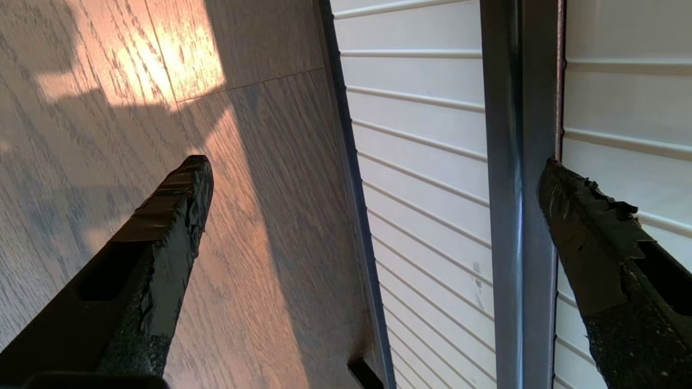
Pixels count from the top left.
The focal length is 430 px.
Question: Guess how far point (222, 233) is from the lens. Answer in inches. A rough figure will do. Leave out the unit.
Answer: 15

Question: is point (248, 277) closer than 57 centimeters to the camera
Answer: Yes

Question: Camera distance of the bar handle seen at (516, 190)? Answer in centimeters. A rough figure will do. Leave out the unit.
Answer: 14

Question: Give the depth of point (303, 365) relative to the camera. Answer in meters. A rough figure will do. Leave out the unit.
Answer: 0.46

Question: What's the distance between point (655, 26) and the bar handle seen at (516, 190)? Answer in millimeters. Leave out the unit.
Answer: 59

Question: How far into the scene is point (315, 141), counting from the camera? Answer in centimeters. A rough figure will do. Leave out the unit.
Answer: 40

